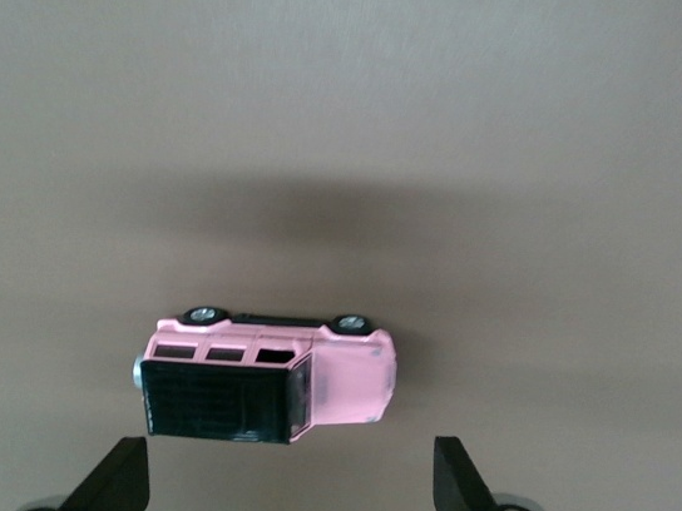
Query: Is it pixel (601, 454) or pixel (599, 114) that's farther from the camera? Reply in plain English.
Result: That would be pixel (601, 454).
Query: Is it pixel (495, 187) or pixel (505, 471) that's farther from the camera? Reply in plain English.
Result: That would be pixel (505, 471).
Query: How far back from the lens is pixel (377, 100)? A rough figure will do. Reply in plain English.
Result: It's 0.23 m away.
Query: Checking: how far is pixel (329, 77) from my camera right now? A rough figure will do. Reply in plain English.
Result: Estimated at 0.23 m.
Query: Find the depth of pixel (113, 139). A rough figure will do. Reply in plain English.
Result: I'd say 0.24 m.
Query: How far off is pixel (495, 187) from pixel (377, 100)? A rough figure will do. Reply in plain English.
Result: Close to 0.07 m.
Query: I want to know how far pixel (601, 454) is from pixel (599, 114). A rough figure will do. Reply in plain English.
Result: It comes to 0.19 m.
